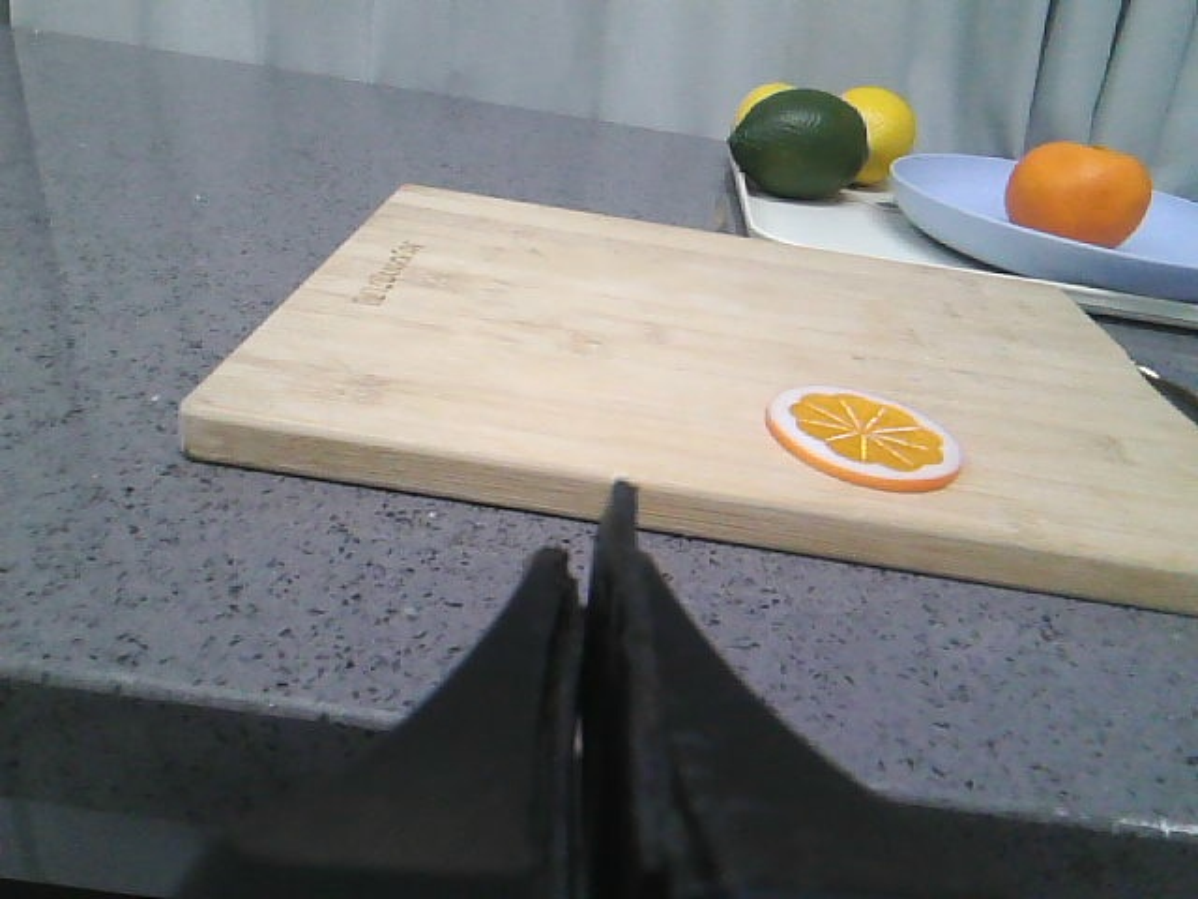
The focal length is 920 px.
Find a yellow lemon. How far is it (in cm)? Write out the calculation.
Pixel: (891, 126)
Edges: (876, 86), (889, 175)
Span in pixels = √((889 - 876)² + (175 - 86)²) = 90 px
Real span ≈ 6.0 cm
Distance from the camera = focal length · real span / span in pixels = 920 · 6.0 / 90 = 61.3 cm
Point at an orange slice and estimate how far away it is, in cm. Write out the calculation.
Pixel: (863, 439)
Edges: (769, 411), (959, 466)
Span in pixels = √((959 - 769)² + (466 - 411)²) = 198 px
Real span ≈ 5.7 cm
Distance from the camera = focal length · real span / span in pixels = 920 · 5.7 / 198 = 26.5 cm
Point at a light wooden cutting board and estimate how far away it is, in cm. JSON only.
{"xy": [489, 351], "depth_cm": 30.3}
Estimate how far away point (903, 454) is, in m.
0.272
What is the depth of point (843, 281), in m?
0.418
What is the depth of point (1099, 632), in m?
0.243
